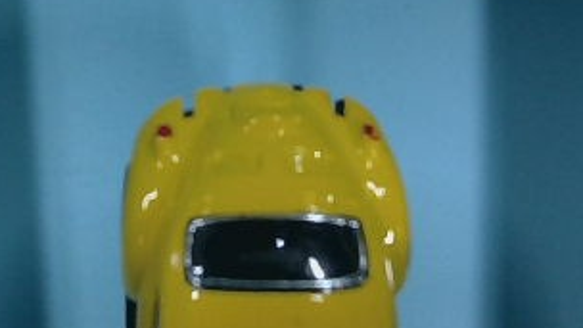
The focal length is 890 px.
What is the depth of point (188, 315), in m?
0.131
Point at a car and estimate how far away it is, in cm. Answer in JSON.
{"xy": [265, 211], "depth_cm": 13.4}
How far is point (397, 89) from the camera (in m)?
0.194
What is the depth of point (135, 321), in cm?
15.0
